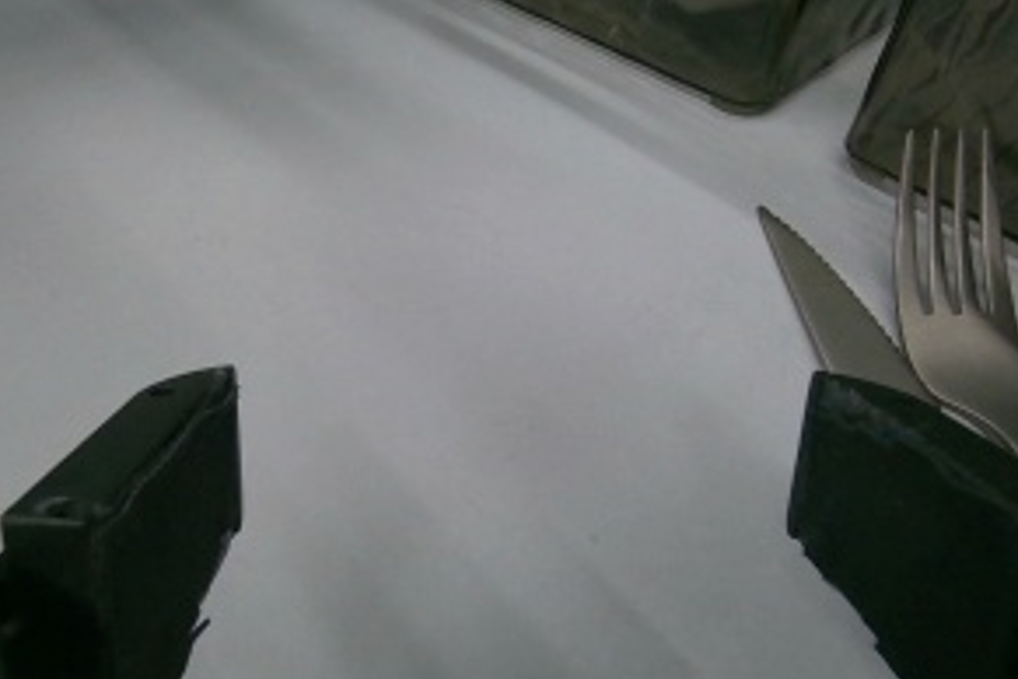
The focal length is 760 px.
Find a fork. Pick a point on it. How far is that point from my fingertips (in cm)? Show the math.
Where the fingertips would meet: at (500, 397), depth: about 11.2 cm
Fork: at (956, 316), depth: about 15.8 cm
Ahead = object depth - fingertip depth = 15.8 - 11.2 = 4.6 cm
Right of the fingertips: about 9.9 cm
Down from the fingertips: about -1.4 cm
Total distance = sqrt(ahead^2 + right^2 + down^2) = sqrt(4.6^2 + 9.9^2 + (-1.4)^2) = 11.0 cm
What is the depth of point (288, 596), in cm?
13.4
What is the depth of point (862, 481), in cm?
8.2
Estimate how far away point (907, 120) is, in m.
0.175
